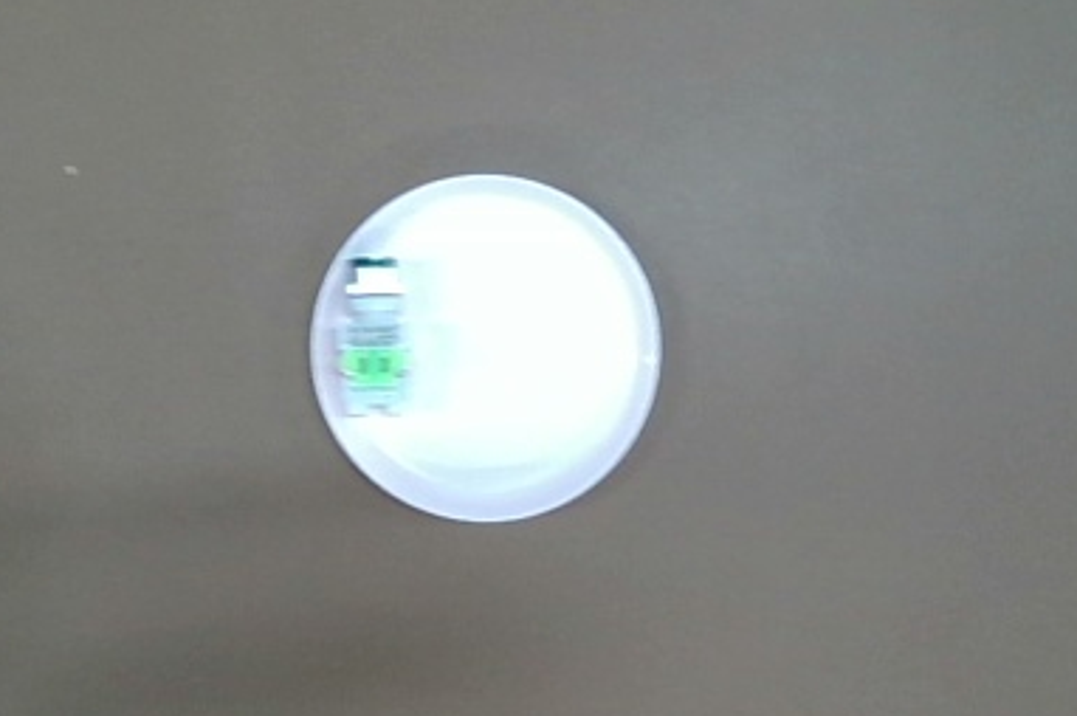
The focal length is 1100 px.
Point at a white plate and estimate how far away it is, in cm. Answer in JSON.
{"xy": [534, 328], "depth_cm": 59.5}
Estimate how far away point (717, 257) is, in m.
0.593
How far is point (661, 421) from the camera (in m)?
0.606
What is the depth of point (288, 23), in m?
0.575
